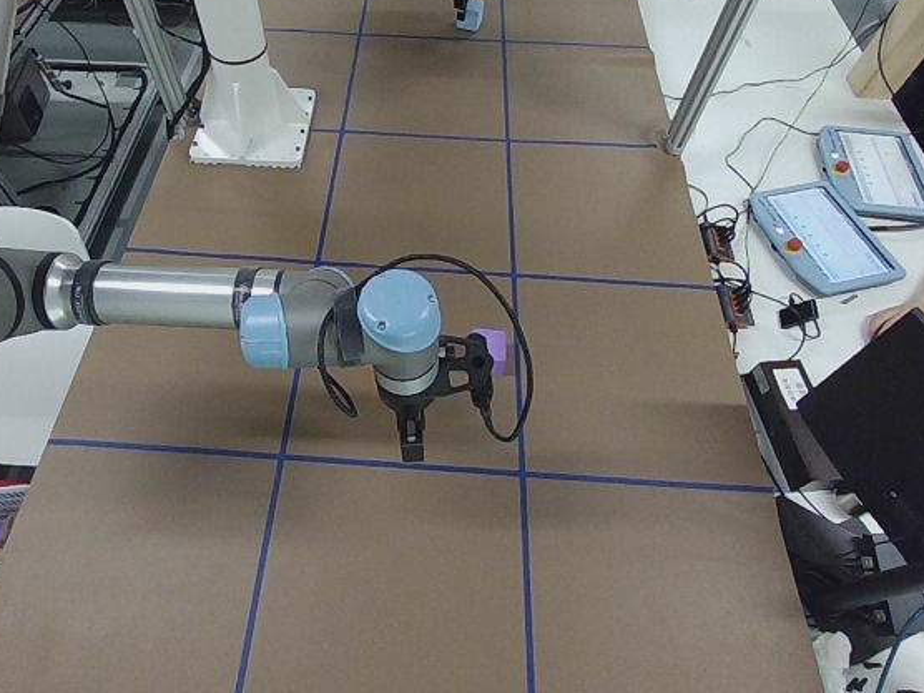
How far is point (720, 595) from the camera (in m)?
0.902
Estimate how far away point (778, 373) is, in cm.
115.1
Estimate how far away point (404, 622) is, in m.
0.881
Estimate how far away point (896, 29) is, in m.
1.580
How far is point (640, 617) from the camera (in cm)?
88.3
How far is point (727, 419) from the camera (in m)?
1.057
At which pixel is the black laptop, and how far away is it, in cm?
(871, 417), 86.8 cm
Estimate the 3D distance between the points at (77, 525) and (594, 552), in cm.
79.9
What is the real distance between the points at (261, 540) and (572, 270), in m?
0.764
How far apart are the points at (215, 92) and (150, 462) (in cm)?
81.9
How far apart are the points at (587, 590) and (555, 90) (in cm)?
116.6
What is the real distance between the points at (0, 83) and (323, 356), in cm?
40.1
